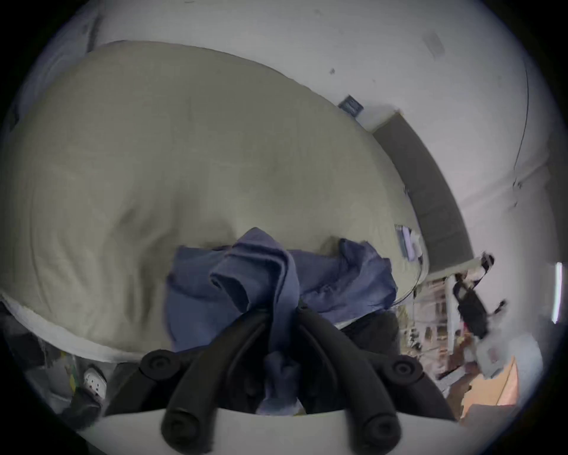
Checking the spot at pixel (x=173, y=268) against the spot at pixel (x=313, y=269), the farther from the camera turns out to be the spot at pixel (x=313, y=269).
Along the camera's viewing axis, the spot at pixel (x=256, y=121) is 14.3 inches out.
The camera is separated from the spot at pixel (x=186, y=334) by 6.0 inches.
